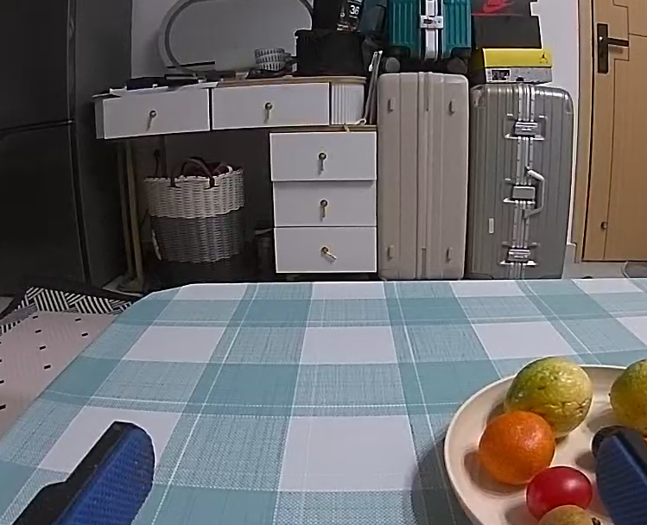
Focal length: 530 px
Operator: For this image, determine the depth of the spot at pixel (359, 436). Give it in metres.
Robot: 0.367 metres
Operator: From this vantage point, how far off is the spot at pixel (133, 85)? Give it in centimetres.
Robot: 211.0 centimetres
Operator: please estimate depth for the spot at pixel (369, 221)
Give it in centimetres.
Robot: 201.5 centimetres
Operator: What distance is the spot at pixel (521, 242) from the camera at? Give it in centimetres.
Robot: 197.3 centimetres
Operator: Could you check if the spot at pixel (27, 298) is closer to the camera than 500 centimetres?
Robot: yes
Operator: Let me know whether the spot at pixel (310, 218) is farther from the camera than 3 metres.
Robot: no
